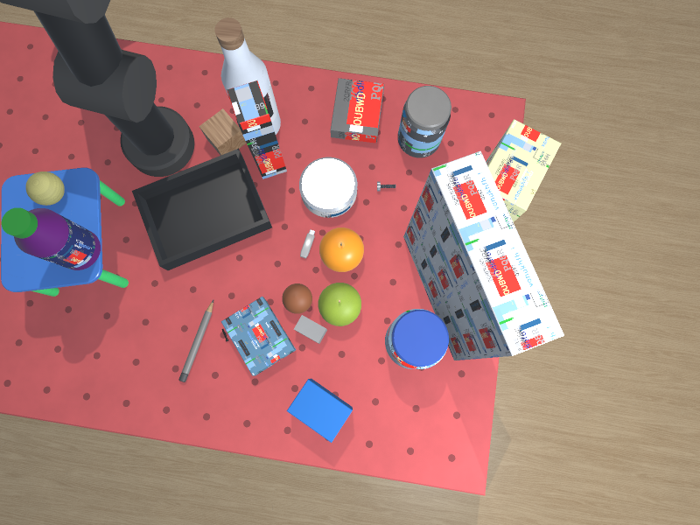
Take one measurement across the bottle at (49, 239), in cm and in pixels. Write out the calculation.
Physical span ≈ 5.1 cm
Opposite edges: (42, 258), (59, 214)
Span in pixels = sqrt((59 - 42)^2 + (258 - 214)^2) = 47 px
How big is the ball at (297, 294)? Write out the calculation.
Physical span ≈ 4.1 cm
Opposite edges: (297, 283), (297, 313)
Span in pixels = 313 - 283 = 30 px
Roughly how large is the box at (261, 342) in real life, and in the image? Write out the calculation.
Physical span ≈ 8.8 cm
Opposite edges: (242, 309), (274, 363)
Span in pixels = sqrt((274 - 242)^2 + (363 - 309)^2) = 63 px
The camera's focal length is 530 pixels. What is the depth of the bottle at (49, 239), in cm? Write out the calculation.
Depth = focal length * physical span / span in pixels = 530 * 5.1 / 47 = 57.5 cm
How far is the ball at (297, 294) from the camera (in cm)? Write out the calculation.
Depth = focal length * physical span / span in pixels = 530 * 4.1 / 30 = 72.4 cm
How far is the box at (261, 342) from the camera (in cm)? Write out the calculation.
Depth = focal length * physical span / span in pixels = 530 * 8.8 / 63 = 74.0 cm
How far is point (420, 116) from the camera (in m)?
0.71
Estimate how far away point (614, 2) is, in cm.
182.1
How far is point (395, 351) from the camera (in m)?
0.66
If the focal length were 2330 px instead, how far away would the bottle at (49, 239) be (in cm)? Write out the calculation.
Depth = focal length * physical span / span in pixels = 2330 * 5.1 / 47 = 252.8 cm
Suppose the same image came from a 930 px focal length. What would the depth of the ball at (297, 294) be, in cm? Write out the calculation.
Depth = focal length * physical span / span in pixels = 930 * 4.1 / 30 = 127.1 cm
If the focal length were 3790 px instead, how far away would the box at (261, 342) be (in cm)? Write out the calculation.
Depth = focal length * physical span / span in pixels = 3790 * 8.8 / 63 = 529.4 cm
